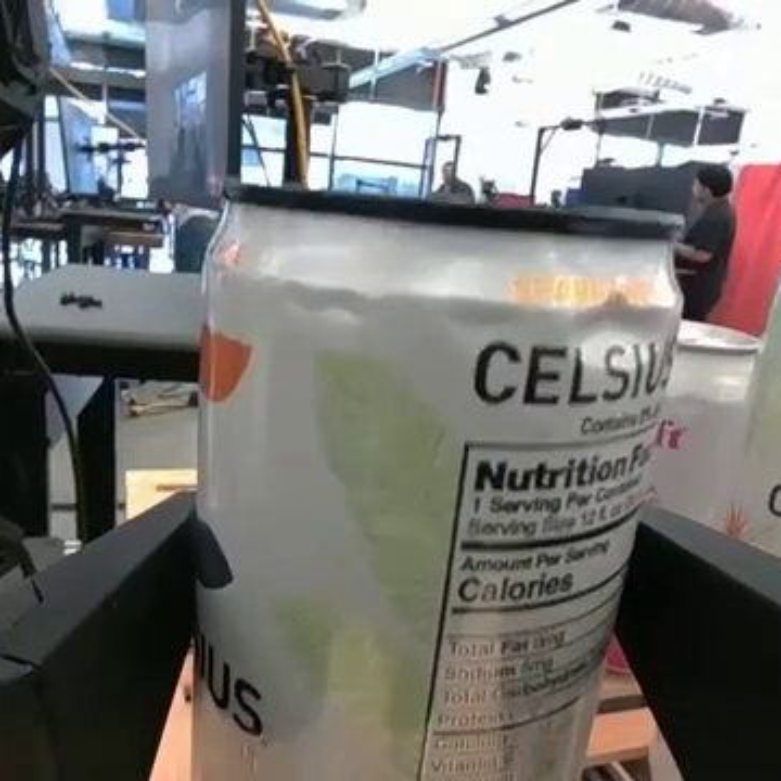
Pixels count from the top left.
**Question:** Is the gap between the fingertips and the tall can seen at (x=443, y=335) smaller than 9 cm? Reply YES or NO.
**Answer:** YES

